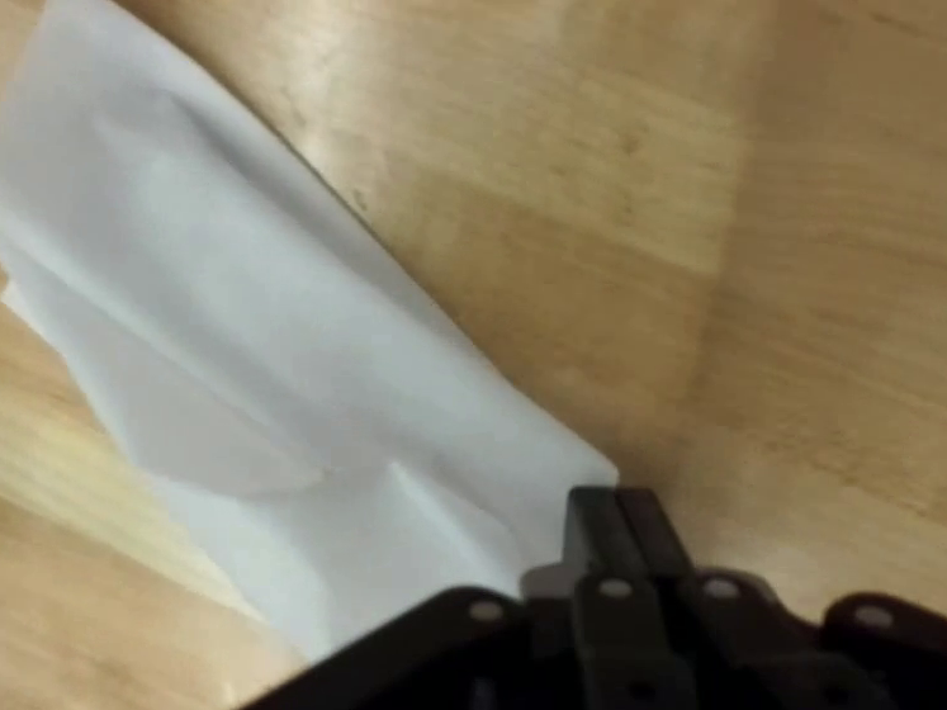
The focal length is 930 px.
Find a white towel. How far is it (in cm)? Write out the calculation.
Pixel: (359, 471)
Edge pixels: (129, 456), (358, 224)
Size in pixels = sqrt((358 - 129)^2 + (456 - 224)^2) = 326 px
Real size ≈ 7.0 cm
Distance = focal length * real size / size in pixels = 930 * 7.0 / 326 = 20.0 cm
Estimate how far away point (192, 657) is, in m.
0.216
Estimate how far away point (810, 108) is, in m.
0.157
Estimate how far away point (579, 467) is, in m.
0.178
